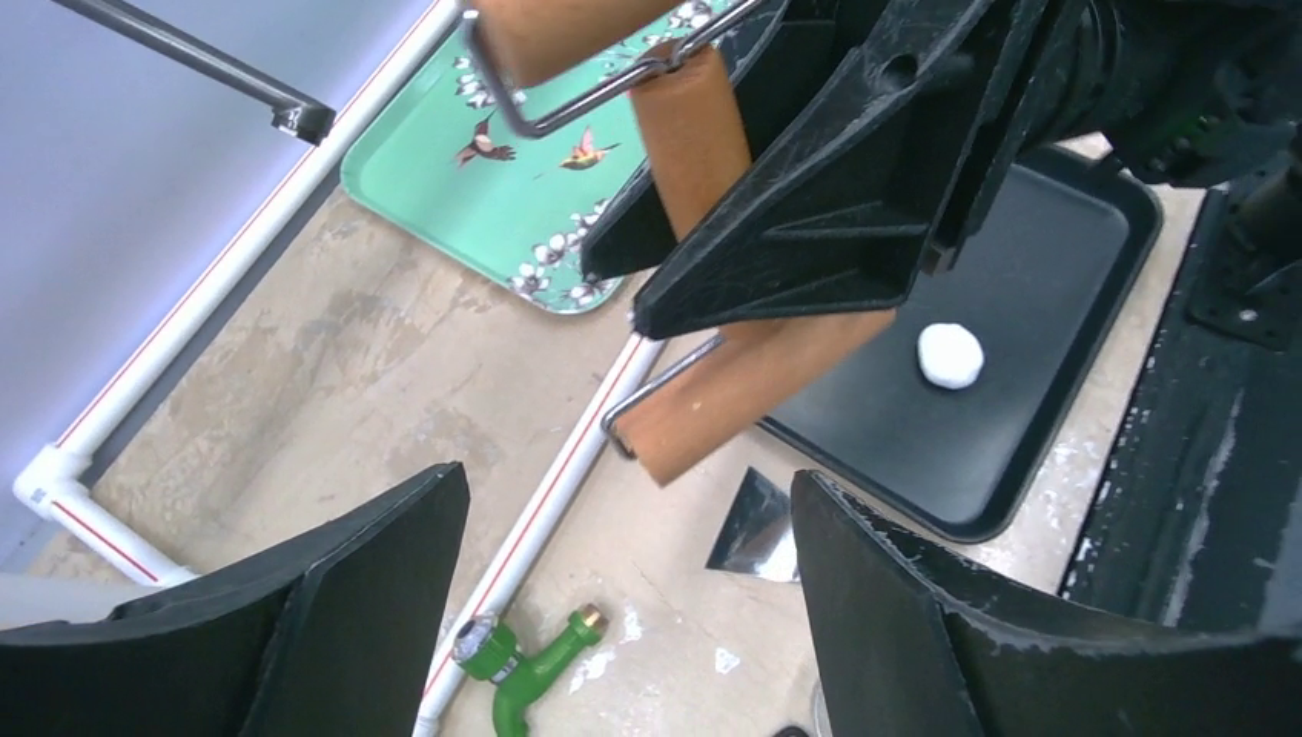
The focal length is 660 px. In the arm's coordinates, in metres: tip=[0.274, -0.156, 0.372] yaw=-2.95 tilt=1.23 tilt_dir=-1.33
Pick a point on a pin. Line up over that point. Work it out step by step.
Pin: pixel (753, 384)
Where the gripper would land: (710, 593)
Gap right in the picture ≈ 0.030 m
Gap up in the picture ≈ 0.045 m
Picture right, in the arm's axes = (cos(yaw), sin(yaw)) = (cos(-2.95), sin(-2.95)) = (-0.982, -0.190)
Picture up, in the arm's axes = (-sin(yaw), cos(yaw)) = (0.190, -0.982)
Move = gap right × picture right + gap up × picture up = 0.030 × (-0.982, -0.190) + 0.045 × (0.190, -0.982) = (-0.021, -0.050) m
Target = tip + move = (0.274, -0.156) + (-0.021, -0.050) = (0.253, -0.206) m
Length of the move = √((-0.021)² + (-0.050)²) = 0.054 m
Lined up before the move (within 0.02 m)? 0.054 ≥ 0.02, so no
